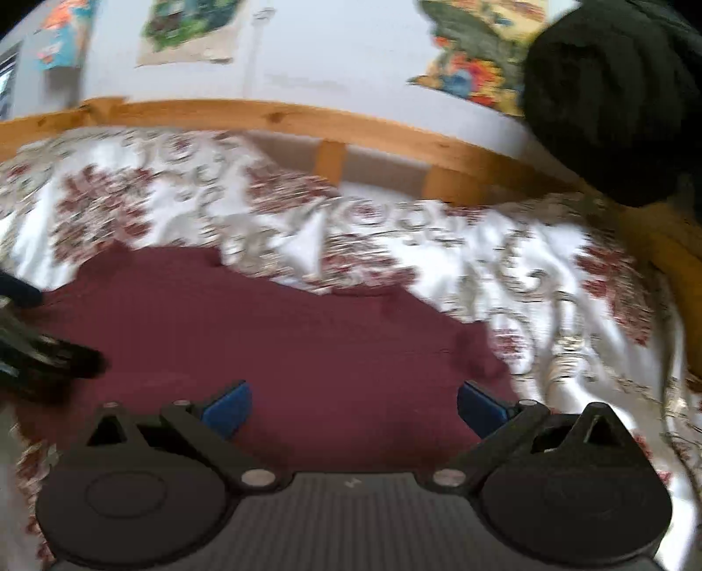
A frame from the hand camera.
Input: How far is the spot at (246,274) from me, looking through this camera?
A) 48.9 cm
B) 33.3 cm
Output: B
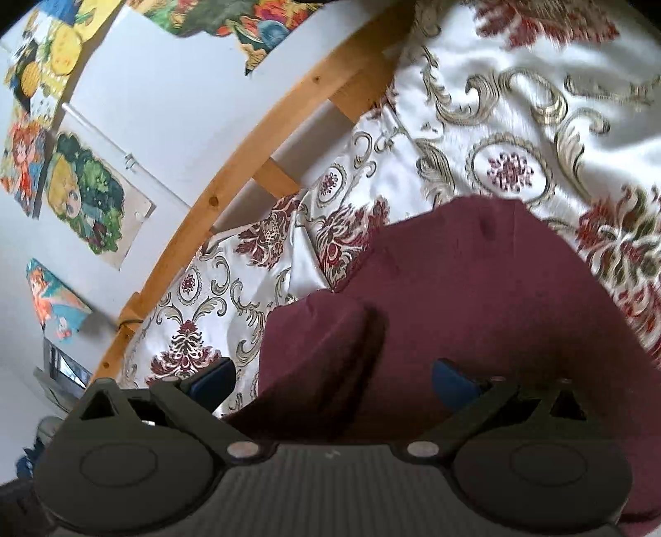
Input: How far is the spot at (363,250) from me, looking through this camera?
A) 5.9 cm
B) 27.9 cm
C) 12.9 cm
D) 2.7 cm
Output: B
